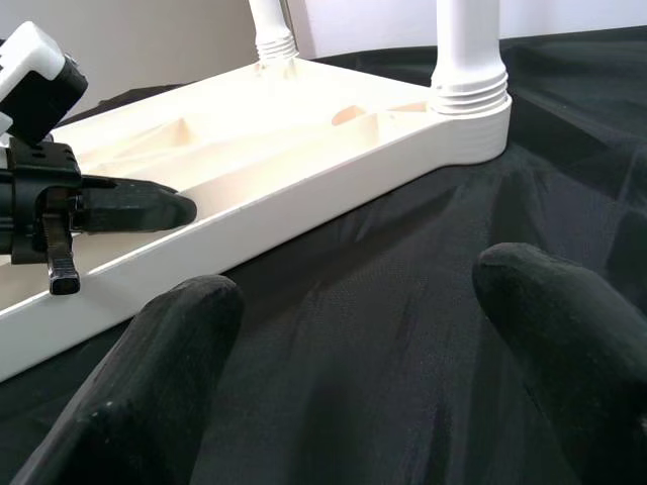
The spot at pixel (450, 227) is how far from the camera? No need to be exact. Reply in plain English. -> Its depth is about 23 cm.
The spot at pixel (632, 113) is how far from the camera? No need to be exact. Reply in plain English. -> Its depth is about 29 cm.
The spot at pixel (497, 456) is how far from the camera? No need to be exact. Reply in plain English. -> Its depth is about 13 cm.
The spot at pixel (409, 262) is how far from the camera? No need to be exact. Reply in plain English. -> Its depth is about 22 cm.
